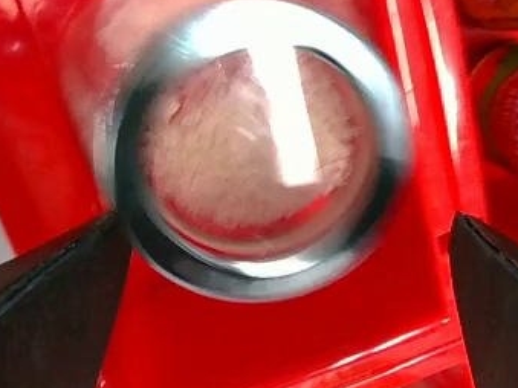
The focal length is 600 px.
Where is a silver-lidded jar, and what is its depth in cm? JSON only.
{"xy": [237, 107], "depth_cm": 12.6}
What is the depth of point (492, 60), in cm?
21.9
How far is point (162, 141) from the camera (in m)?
0.123
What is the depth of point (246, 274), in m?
0.129
